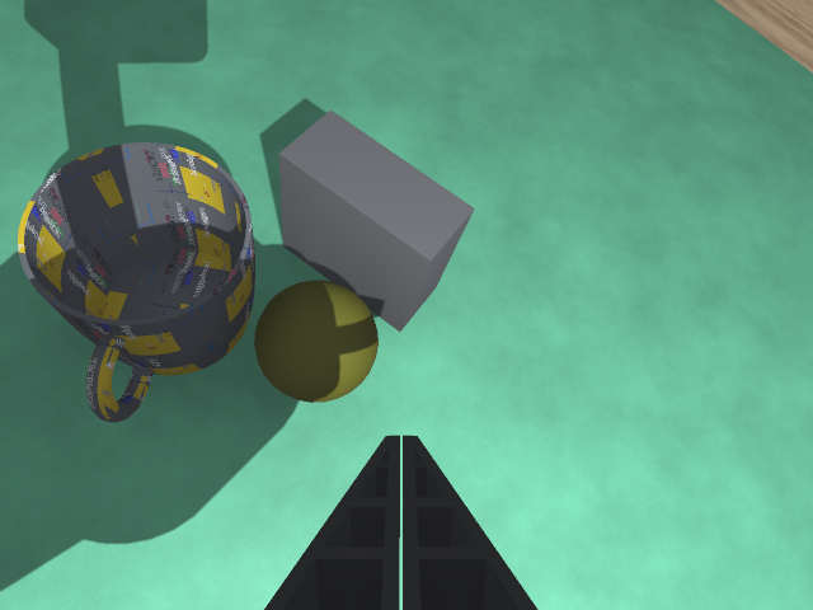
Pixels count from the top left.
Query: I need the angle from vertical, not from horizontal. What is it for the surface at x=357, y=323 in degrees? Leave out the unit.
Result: 53
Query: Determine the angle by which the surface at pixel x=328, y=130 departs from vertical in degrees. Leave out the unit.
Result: 90
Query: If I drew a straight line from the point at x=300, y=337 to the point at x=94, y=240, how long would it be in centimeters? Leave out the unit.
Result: 13
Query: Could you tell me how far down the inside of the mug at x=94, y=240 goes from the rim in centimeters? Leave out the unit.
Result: 9
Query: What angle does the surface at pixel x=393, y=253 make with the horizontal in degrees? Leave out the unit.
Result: 90
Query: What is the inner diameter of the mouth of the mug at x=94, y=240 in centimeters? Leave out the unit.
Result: 9
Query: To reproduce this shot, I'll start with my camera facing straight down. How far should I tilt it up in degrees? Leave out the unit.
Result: 27
